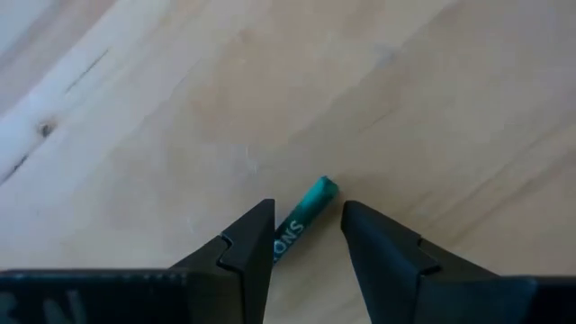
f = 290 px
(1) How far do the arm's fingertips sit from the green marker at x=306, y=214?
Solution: 0.013 m
